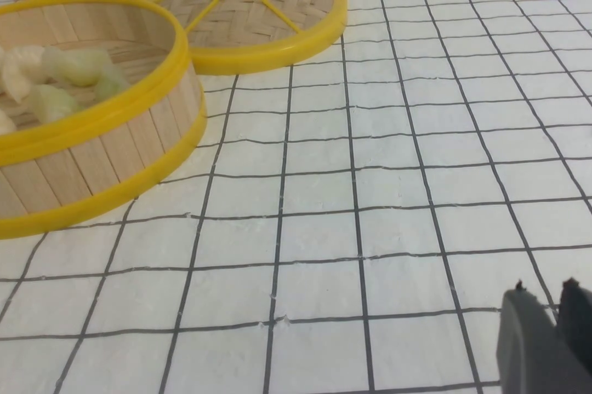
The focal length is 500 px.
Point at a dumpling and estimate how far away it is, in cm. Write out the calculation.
Position in the image: (22, 70)
Edges: (20, 46), (26, 96)
Apparent span = √((26 - 20)² + (96 - 46)²) = 50 px
Real span ≈ 3.9 cm
Depth = focal length × real span / apparent span = 500 × 3.9 / 50 = 39.0 cm
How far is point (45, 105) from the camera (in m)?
0.342
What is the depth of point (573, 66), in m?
0.436
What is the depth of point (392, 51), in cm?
47.1
